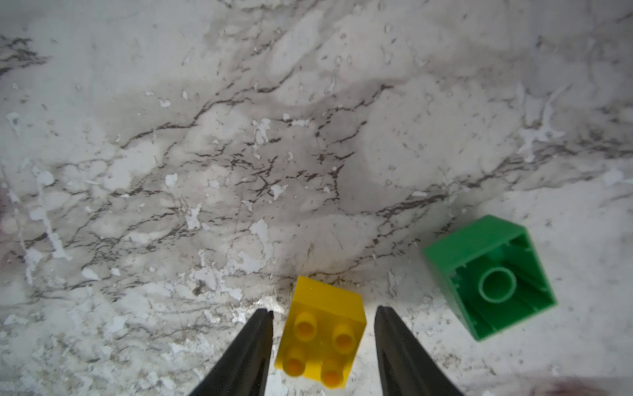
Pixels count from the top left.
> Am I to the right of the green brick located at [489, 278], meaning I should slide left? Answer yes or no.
no
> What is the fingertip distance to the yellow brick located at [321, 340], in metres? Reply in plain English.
The gap between the jaw tips and the yellow brick located at [321, 340] is about 0.006 metres.
